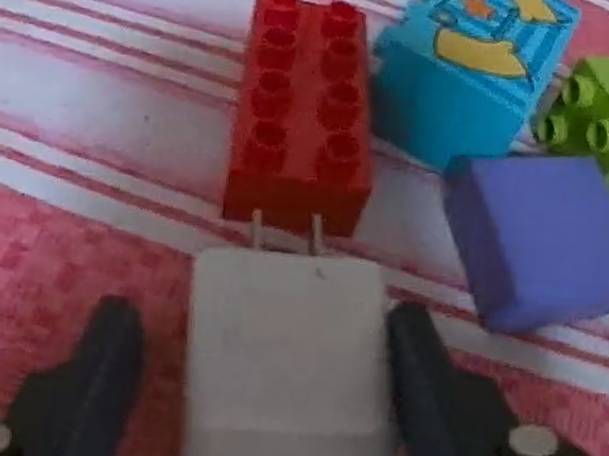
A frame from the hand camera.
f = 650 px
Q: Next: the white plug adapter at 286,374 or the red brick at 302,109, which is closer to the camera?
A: The white plug adapter is in front.
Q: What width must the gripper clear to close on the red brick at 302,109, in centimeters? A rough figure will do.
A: roughly 3 centimeters
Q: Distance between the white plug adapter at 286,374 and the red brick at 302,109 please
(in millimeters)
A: roughly 65 millimeters
